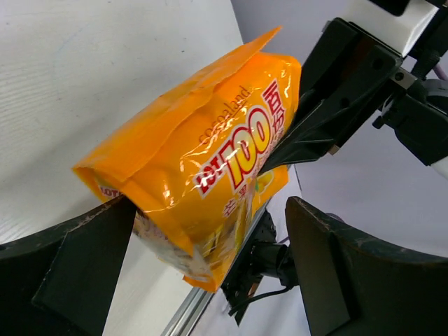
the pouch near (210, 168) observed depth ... 0.13 metres
